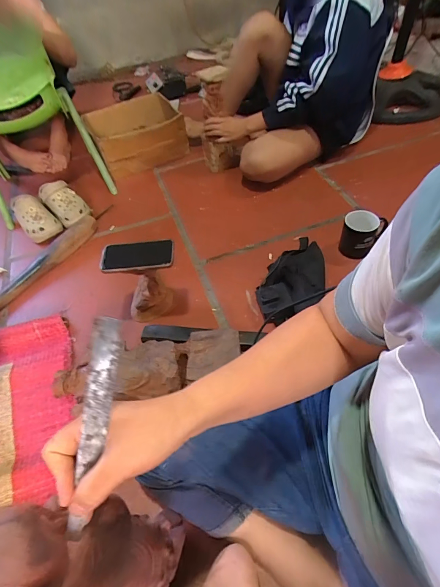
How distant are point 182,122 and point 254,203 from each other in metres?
0.358

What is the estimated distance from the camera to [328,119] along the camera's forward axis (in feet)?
3.196

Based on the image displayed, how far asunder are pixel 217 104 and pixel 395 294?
91.4 centimetres

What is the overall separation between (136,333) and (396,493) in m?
0.647

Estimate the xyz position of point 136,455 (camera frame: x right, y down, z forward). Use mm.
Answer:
(-64, 124, 254)

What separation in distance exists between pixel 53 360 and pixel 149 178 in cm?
66.4

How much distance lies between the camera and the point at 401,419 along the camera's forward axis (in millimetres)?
237

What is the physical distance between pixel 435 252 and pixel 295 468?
1.170ft

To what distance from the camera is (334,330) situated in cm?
34.2

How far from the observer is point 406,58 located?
142.2 centimetres

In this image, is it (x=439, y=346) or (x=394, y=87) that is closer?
(x=439, y=346)

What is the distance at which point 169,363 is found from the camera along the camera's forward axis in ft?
2.074

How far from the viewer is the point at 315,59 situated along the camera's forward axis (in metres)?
0.849

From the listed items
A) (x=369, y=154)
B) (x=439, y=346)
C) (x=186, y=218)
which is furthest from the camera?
(x=369, y=154)

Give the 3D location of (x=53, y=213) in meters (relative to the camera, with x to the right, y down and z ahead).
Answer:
(-0.503, -0.242, 1.008)

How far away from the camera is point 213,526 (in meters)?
0.479

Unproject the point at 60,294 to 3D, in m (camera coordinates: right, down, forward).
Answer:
(-0.412, 0.002, 0.861)

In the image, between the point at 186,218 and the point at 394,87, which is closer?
the point at 186,218

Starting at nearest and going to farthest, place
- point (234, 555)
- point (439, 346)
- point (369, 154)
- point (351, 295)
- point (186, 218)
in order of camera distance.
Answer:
point (439, 346), point (351, 295), point (234, 555), point (186, 218), point (369, 154)

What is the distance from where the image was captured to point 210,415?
0.286 m

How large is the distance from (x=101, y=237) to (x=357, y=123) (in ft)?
2.972

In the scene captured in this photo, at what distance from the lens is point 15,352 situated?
77.2 cm

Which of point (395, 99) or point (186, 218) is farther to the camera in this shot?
point (395, 99)
